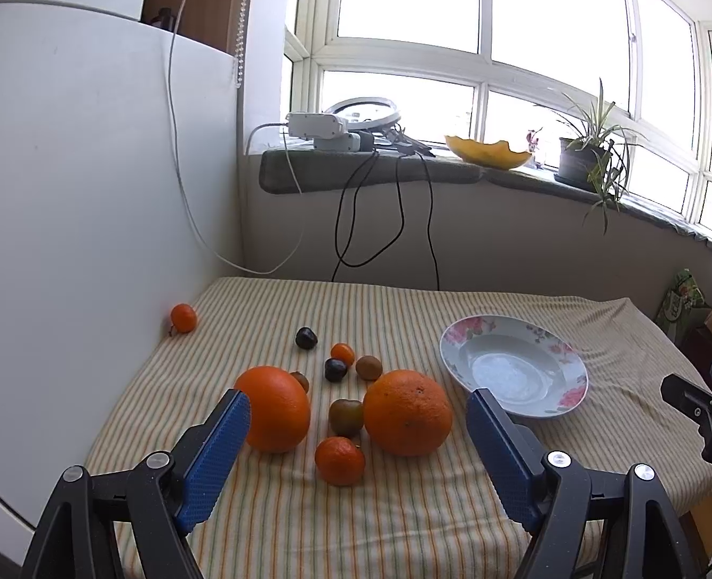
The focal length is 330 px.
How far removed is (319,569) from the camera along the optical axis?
15.6 centimetres

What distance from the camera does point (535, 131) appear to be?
1.159 meters

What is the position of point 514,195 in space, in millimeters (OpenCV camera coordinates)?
(317, -193, 586)

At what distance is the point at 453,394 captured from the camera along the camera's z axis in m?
0.317

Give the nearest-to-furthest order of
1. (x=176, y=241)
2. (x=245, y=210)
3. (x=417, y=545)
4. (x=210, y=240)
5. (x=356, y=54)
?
(x=417, y=545) → (x=176, y=241) → (x=210, y=240) → (x=245, y=210) → (x=356, y=54)

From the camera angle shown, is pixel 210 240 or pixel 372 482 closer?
pixel 372 482

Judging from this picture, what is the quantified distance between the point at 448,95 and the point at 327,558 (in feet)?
4.890

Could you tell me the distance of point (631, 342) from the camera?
0.404 metres

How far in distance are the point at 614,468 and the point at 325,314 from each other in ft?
1.313

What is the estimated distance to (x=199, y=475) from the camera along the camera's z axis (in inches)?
2.65

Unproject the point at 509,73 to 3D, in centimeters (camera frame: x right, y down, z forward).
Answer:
(65.2, -93.5, 106.8)

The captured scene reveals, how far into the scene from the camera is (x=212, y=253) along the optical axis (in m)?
0.511

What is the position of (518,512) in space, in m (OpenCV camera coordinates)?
(0.041, 0.055, 0.060)

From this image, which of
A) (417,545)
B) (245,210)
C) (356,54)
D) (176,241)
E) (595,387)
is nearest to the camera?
(417,545)

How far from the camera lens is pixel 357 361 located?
0.364 metres

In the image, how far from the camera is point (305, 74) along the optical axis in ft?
3.592

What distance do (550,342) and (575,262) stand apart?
41.5 cm

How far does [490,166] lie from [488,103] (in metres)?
0.866

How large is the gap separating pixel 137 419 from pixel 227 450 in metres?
0.250

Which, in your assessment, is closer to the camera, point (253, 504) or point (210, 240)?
point (253, 504)

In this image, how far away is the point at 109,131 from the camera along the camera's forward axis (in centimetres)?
22.4

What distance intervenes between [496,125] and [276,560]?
1551 millimetres
